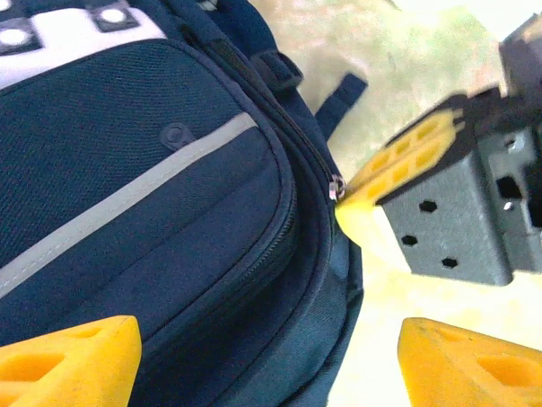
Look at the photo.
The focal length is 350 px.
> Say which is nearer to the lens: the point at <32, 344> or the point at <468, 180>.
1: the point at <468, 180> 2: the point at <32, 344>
2: the point at <32, 344>
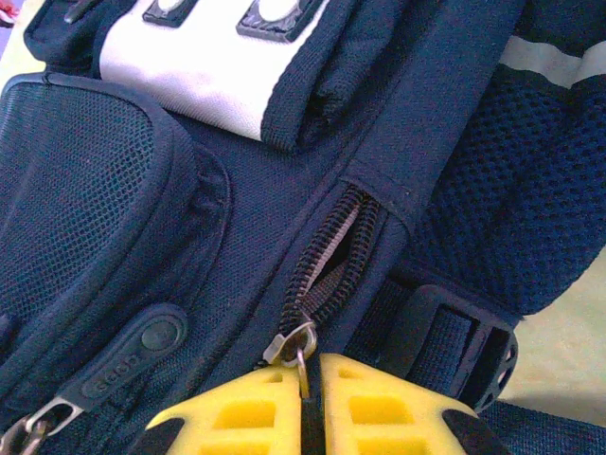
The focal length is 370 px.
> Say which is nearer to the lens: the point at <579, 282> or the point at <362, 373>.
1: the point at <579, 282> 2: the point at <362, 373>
2: the point at <362, 373>
